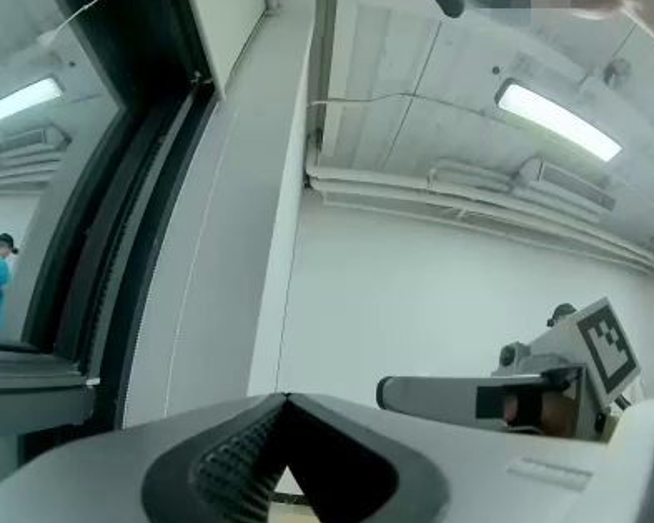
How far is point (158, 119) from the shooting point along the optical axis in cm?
47.1

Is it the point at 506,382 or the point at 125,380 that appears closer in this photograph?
the point at 506,382

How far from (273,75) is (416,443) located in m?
0.899

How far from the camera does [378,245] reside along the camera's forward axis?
93.50 inches

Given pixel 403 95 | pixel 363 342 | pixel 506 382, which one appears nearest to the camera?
pixel 506 382

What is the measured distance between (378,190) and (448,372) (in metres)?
1.723

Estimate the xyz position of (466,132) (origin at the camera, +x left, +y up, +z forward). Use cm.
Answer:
(-115.7, 104.8, 185.0)

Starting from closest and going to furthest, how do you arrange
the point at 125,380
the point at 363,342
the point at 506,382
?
the point at 506,382, the point at 125,380, the point at 363,342

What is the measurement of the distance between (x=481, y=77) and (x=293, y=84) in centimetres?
154.5

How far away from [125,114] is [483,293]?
2.881 metres

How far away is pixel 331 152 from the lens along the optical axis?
1.967 m

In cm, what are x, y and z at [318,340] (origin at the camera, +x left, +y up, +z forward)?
(6.1, -66.1, 203.6)

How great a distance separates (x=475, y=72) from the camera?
4.505 ft

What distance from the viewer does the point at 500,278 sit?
7.946 feet

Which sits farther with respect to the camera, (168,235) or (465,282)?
(465,282)

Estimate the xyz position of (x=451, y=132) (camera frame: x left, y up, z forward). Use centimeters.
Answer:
(-103.8, 105.2, 188.4)

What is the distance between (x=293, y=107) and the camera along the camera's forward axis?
62.3 cm

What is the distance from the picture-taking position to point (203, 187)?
20.23 inches

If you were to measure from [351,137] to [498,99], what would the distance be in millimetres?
1150

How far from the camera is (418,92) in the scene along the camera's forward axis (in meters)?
1.595

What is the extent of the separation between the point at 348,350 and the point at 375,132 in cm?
182.9

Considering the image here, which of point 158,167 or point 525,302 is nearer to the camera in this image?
point 158,167

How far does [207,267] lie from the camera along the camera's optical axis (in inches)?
17.82
